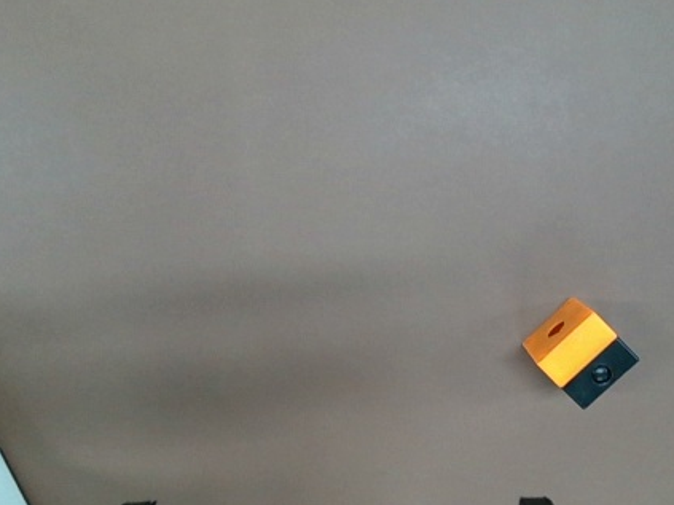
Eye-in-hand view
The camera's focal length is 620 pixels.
Estimate how far from the lens the point at (177, 15) is.
1: 24.5 inches
2: 13.1 inches
3: 7.0 inches
1
Is the camera more than 18 inches away from the point at (509, 442)?
1: No
2: Yes
2
How far away does the point at (260, 450) sit from the point where this was shot?
1: 43.0 inches
2: 70.0 inches
3: 16.2 inches
4: 26.4 inches
4
The point at (394, 472) from the point at (437, 311), distance?
1: 1.7 inches
2: 0.8 inches
3: 3.5 inches
4: 7.3 inches
4
What is the true 3D distance from the point at (2, 274) to the point at (177, 15)?
1: 25.0 inches
2: 12.9 inches
2
